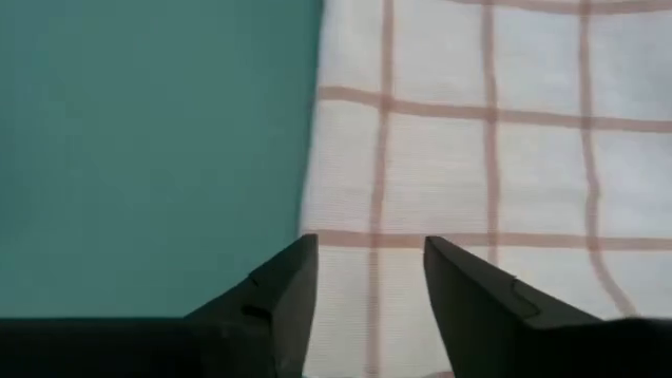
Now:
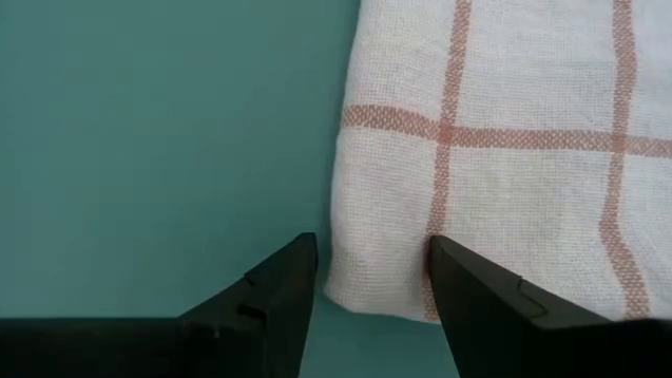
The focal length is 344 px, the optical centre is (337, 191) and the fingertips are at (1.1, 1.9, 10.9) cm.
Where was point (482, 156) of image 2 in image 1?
[402, 254]
